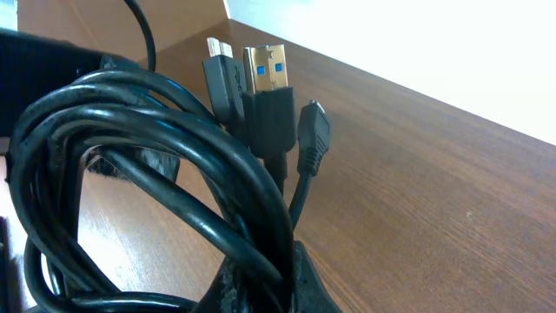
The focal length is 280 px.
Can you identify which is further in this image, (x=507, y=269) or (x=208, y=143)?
(x=507, y=269)

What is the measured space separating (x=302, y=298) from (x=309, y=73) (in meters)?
0.655

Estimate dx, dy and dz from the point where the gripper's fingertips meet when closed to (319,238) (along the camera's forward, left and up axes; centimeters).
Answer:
(29.5, -6.0, -8.0)

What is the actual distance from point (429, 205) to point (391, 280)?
12.5 cm

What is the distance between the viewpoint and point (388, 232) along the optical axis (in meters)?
0.380

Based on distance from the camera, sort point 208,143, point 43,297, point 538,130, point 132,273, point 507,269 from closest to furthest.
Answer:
point 208,143 < point 43,297 < point 507,269 < point 132,273 < point 538,130

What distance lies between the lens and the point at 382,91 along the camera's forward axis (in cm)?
58.1

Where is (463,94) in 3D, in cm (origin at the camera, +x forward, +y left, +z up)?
(49.4, -33.2, 10.7)

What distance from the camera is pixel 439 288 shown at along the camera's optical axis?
32.4 centimetres

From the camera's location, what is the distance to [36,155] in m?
0.092

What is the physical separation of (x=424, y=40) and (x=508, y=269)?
376 mm

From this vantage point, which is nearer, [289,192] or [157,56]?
[289,192]

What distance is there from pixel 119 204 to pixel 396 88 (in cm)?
57.6

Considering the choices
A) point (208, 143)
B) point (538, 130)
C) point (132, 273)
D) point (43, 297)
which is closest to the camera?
point (208, 143)

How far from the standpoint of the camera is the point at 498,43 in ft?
1.352

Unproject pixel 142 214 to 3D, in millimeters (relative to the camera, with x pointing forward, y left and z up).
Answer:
(468, 221, -98)

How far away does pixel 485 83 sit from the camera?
456mm

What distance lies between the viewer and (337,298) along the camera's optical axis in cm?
33.5

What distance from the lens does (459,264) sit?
0.338 m

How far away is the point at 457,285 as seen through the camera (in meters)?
0.323

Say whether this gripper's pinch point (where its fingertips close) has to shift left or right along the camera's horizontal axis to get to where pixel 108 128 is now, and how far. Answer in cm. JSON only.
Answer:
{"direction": "left", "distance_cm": 4.6}

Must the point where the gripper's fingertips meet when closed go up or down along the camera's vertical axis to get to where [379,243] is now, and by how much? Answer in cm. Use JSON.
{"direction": "down", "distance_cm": 8.2}

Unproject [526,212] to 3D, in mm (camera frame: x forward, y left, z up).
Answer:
(367, -329, -75)

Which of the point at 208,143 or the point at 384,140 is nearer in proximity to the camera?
the point at 208,143

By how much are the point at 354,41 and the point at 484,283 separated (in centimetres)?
50.2

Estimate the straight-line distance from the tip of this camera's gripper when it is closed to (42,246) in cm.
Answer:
8.0

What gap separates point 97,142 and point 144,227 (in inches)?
16.36
